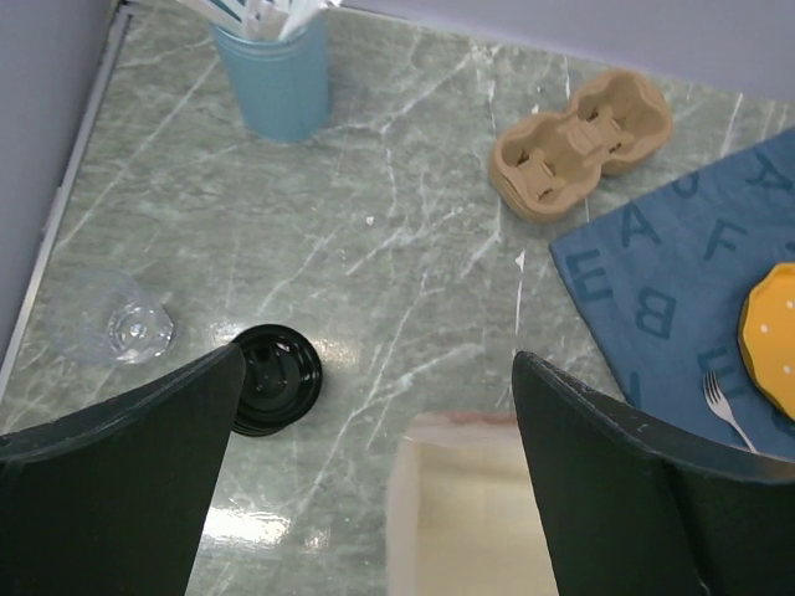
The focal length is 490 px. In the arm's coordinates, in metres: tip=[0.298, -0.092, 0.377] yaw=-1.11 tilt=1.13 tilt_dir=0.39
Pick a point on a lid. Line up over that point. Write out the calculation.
Lid: at (282, 381)
Spot straight below the gripper: (345, 404)
Gap right in the image ≈ -0.059 m
Gap up in the image ≈ 0.017 m
Image right, in the arm's axes = (cos(yaw), sin(yaw)) = (cos(-1.11), sin(-1.11)) = (0.445, -0.896)
Image up, in the arm's axes = (-sin(yaw), cos(yaw)) = (0.896, 0.445)
Move = gap right × image right + gap up × image up = -0.059 × (0.445, -0.896) + 0.017 × (0.896, 0.445) = (-0.011, 0.060) m
New position = tip + move = (0.298, -0.092) + (-0.011, 0.060) = (0.287, -0.032) m
Length of the move = √((-0.011)² + 0.060²) = 0.061 m
Lined up before the move (within 0.02 m)? 0.061 ≥ 0.02, so no
